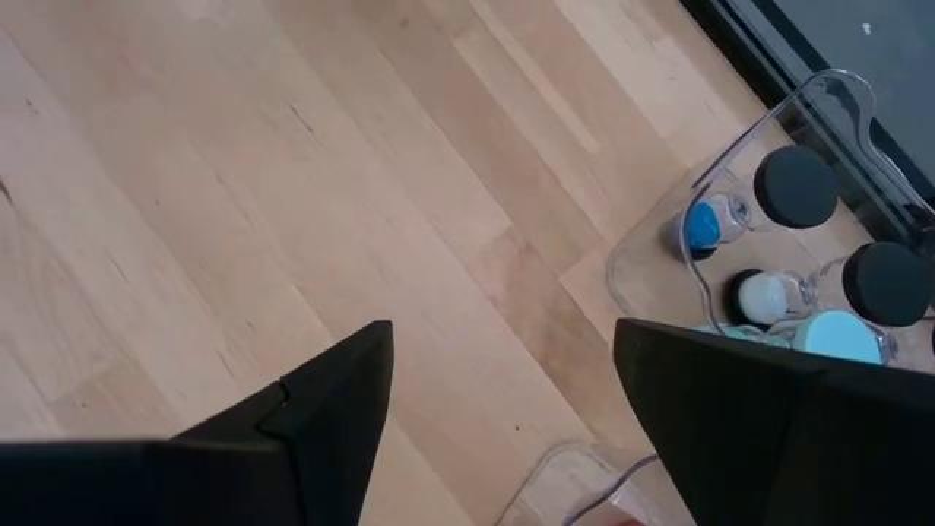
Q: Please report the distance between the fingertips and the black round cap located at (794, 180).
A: 9.1 in.
